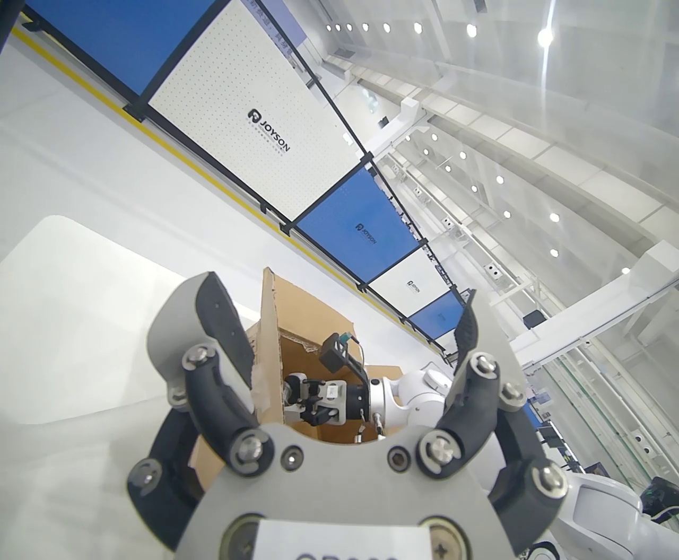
<question>Is the separation between the point at (420,35) and the camera under 3 m?</question>
<answer>No.</answer>
<question>Could you estimate how far the point at (513,122) is from the camera?</question>
<answer>6.99 m from the camera.</answer>
<question>Which is the more distant of the point at (383,375) and the point at (492,84)?</question>
<answer>The point at (492,84) is the more distant one.</answer>
<question>Could you check which is nearer to the camera, the point at (446,129) or the point at (238,234)?</question>
<answer>The nearer one is the point at (238,234).</answer>
